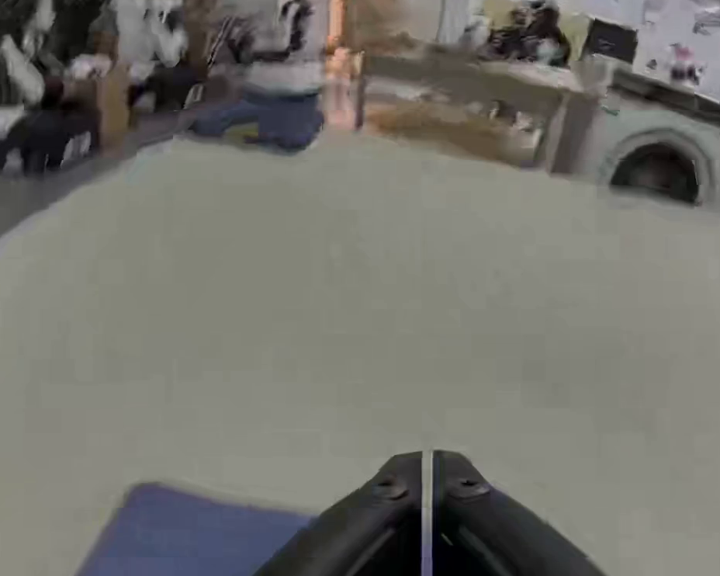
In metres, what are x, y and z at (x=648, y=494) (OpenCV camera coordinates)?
(0.237, 0.182, 0.295)

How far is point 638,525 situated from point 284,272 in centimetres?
44.9

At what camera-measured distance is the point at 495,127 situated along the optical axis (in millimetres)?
1809

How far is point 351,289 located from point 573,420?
10.94 inches

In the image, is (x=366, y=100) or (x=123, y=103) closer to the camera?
(x=366, y=100)

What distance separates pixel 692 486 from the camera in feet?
0.968

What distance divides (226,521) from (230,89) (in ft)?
14.090

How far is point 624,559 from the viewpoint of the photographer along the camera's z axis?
0.251m

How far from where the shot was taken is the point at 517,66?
1473 millimetres

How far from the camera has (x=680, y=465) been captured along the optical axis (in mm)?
315

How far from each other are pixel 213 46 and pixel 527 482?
15.102 feet

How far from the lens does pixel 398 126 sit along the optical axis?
5.473 feet

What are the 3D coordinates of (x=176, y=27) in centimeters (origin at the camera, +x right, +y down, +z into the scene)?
(-155.1, -204.5, 299.0)

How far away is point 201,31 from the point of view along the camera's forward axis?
3.719 m

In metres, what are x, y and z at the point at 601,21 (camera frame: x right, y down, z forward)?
(3.965, -4.519, 5.758)

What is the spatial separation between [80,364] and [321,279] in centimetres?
28.1

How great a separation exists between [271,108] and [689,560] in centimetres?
110.0

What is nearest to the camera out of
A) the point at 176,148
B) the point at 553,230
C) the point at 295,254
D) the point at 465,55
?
the point at 295,254

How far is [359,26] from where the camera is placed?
1.332 meters

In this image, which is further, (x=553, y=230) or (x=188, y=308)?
(x=553, y=230)

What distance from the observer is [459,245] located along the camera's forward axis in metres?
0.617

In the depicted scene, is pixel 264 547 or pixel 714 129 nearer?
pixel 264 547

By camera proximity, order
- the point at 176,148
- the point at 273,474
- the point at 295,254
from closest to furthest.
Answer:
the point at 273,474 → the point at 295,254 → the point at 176,148
